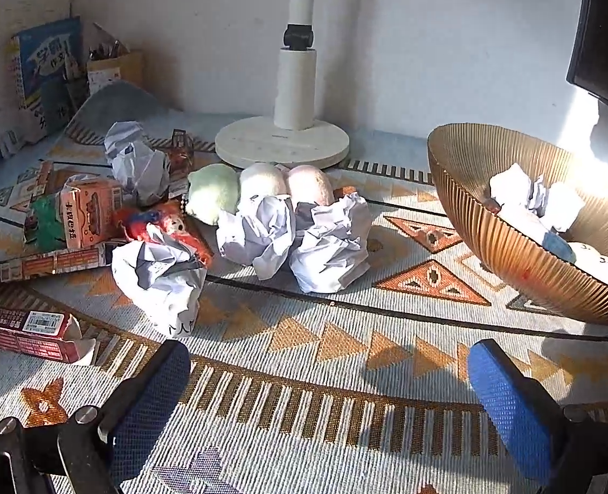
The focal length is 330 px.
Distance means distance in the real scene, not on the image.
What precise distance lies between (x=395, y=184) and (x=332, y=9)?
251 mm

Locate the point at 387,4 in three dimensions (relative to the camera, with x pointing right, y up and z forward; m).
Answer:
(0.099, 0.306, 0.325)

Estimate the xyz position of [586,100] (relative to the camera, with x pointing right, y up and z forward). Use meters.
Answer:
(0.395, 0.210, 0.306)

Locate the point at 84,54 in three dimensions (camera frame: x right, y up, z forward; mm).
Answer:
(-423, 359, 446)

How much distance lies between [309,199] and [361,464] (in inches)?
7.04

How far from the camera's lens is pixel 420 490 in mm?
112

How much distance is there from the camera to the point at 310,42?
329mm

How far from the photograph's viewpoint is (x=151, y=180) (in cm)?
25.0

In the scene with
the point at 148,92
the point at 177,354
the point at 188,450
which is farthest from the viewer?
the point at 148,92

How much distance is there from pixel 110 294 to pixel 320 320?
0.457ft

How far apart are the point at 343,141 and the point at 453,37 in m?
0.206

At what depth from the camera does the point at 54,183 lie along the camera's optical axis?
30.2 cm

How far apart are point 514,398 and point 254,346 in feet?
0.442

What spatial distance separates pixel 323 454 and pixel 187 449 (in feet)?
0.205

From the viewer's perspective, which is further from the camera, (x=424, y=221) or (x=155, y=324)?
(x=424, y=221)

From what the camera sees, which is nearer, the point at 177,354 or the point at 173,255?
the point at 177,354

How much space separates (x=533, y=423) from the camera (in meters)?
0.057

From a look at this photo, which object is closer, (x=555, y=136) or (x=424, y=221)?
(x=424, y=221)

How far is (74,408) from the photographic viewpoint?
0.423 feet

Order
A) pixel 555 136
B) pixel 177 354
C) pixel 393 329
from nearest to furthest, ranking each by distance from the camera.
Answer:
pixel 177 354
pixel 393 329
pixel 555 136

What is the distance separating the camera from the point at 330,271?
194 millimetres

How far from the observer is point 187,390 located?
0.488 ft

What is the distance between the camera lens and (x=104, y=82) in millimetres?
382
